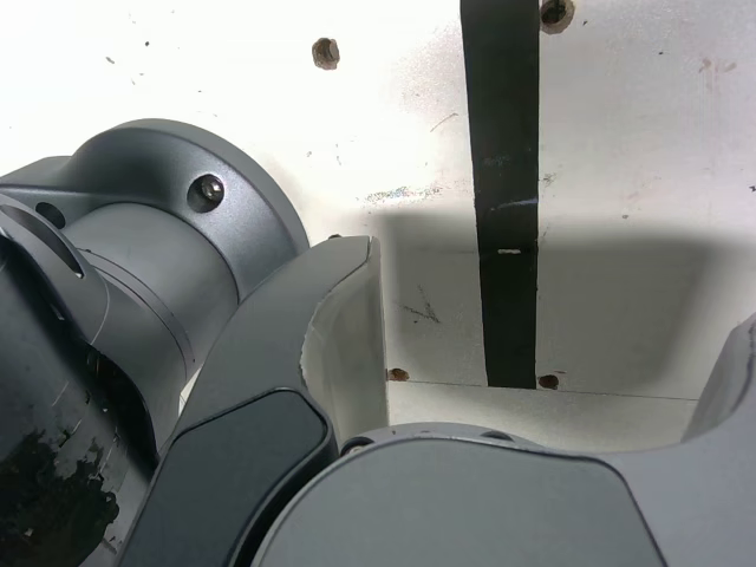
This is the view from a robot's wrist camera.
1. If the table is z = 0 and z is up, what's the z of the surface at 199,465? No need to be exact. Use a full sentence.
Measured up from the table, the surface at 199,465 is at 11cm.
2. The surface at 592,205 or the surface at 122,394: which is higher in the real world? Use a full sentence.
The one that's higher is the surface at 122,394.
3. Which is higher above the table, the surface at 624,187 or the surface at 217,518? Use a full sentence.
Of the surface at 624,187 and the surface at 217,518, the surface at 217,518 is higher.
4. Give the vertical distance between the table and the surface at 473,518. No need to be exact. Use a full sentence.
Measured up from the table, the surface at 473,518 is at 12cm.
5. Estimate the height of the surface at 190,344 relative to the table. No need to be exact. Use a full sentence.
Relative to the table, the height of the surface at 190,344 is 5cm.
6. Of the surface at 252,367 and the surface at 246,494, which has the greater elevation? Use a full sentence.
Of the surface at 252,367 and the surface at 246,494, the surface at 246,494 is higher.
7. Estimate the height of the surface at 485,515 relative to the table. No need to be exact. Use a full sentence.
Relative to the table, the height of the surface at 485,515 is 12cm.
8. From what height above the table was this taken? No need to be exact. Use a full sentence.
The lens's height over the table is 14cm.
